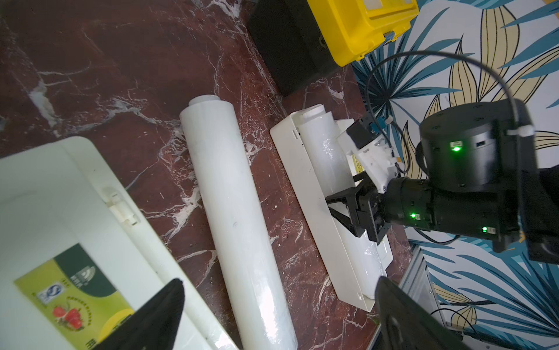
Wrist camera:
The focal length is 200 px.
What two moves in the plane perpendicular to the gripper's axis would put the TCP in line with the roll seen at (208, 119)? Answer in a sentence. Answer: Shift 80 millimetres to the left and 39 millimetres up.
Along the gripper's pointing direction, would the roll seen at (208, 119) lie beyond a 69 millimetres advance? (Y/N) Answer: Y
